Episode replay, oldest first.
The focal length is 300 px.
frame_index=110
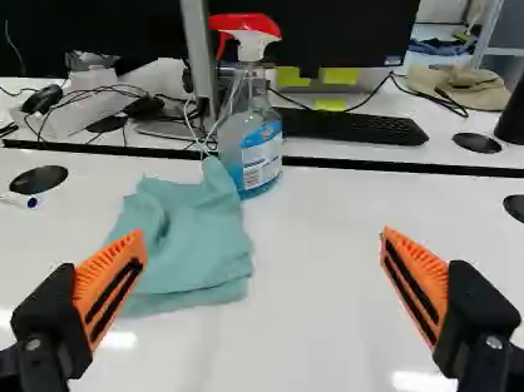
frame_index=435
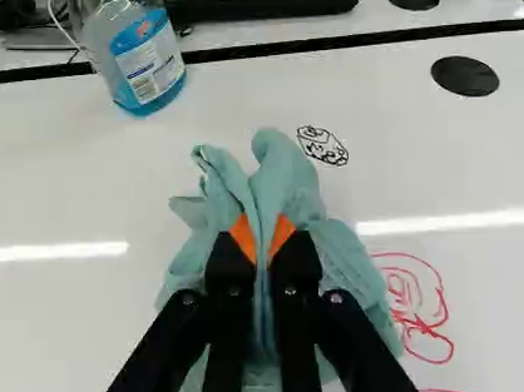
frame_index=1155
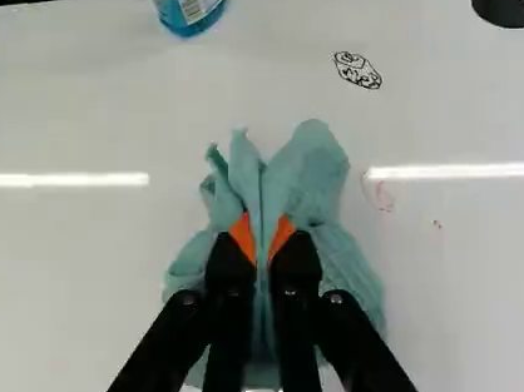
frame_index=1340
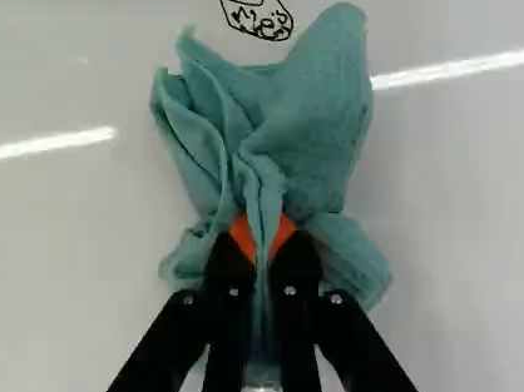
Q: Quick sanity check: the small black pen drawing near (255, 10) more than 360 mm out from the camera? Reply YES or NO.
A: NO
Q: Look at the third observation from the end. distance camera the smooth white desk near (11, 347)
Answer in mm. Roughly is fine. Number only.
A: 268
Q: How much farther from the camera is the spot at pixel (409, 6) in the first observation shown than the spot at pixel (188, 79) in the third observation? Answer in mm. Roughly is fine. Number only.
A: 138
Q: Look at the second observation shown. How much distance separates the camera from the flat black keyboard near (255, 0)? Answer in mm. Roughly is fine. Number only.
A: 496
